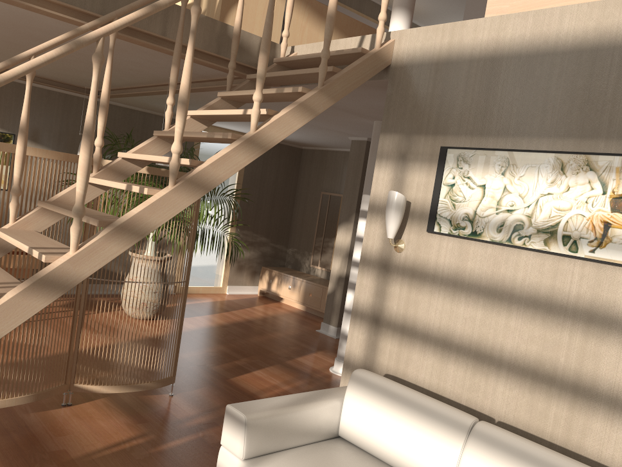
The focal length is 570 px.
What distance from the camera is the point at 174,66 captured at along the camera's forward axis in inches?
142

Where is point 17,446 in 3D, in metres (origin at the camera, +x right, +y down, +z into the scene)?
(-1.62, 1.17, 3.13)

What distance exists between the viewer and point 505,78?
9.77 ft

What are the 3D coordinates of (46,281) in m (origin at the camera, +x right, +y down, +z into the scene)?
(-1.09, 0.20, 2.34)

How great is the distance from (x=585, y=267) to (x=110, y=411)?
301cm

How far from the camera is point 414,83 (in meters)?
3.41

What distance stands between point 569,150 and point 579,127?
0.38 feet

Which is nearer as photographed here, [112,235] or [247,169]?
[112,235]

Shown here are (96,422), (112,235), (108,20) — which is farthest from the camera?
(96,422)

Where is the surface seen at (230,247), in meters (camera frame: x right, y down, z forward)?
(-1.20, 0.21, 8.48)

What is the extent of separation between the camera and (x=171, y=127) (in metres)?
3.66

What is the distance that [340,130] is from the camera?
636 centimetres

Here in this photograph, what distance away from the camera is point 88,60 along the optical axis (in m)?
4.90

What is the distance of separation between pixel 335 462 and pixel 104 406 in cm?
192

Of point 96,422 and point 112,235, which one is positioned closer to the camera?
point 112,235

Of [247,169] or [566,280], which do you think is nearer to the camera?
[566,280]

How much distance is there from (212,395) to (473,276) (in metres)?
2.31

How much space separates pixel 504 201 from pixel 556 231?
31cm

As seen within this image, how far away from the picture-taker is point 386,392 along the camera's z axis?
9.33ft

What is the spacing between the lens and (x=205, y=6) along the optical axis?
205 inches

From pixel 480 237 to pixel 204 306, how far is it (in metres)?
5.06

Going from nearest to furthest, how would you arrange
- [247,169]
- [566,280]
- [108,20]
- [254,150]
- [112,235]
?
[112,235] < [566,280] < [254,150] < [108,20] < [247,169]

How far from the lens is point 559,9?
2794 mm
